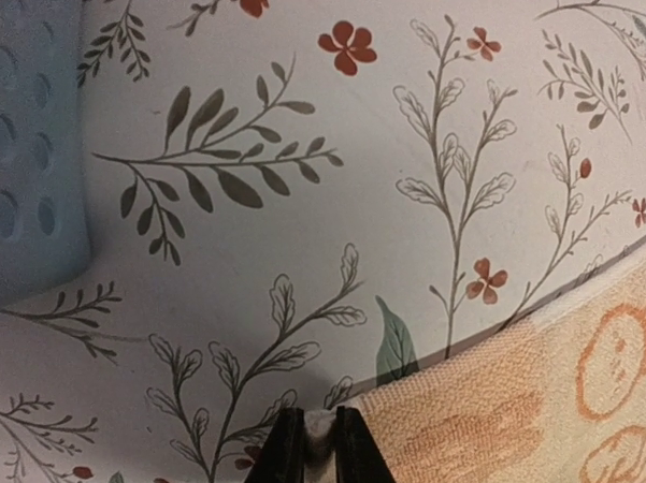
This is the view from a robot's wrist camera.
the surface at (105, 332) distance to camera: 0.09 m
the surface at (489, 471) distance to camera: 0.10 m
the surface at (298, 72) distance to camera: 0.09 m
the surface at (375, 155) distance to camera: 0.10 m
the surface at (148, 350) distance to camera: 0.09 m
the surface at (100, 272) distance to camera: 0.09 m
